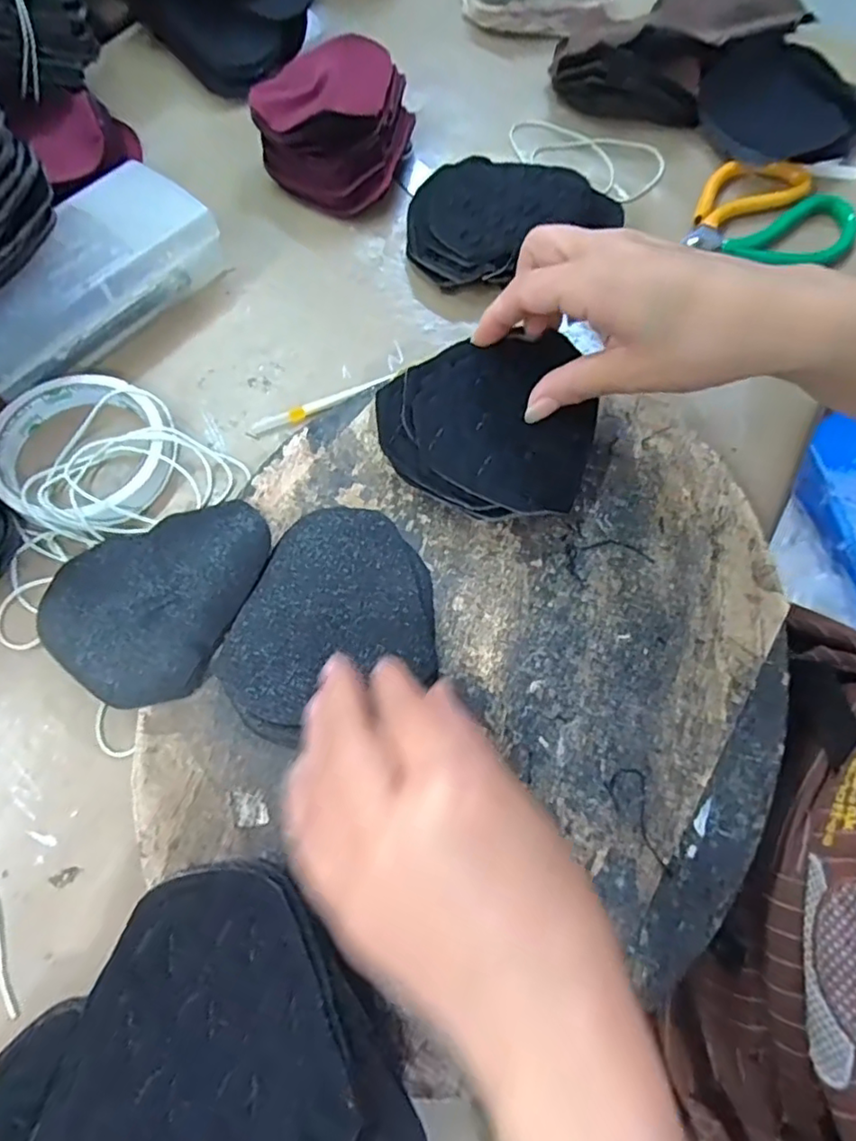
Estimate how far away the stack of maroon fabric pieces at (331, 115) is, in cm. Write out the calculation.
Edge pixels: (344, 34), (343, 219)
Real size ≈ 12.9 cm
Size in the image = √((344 − 343)² + (219 − 34)²) = 185 px
Focal length ≈ 610 px
Depth = focal length × real size / size in the image = 610 × 12.9 / 185 = 42.5 cm
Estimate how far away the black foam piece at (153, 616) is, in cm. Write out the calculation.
Edge pixels: (231, 501), (116, 709)
Real size ≈ 11.5 cm
Size in the image = √((231 − 116)² + (709 − 501)²) = 238 px
Depth = focal length × real size / size in the image = 610 × 11.5 / 238 = 29.5 cm
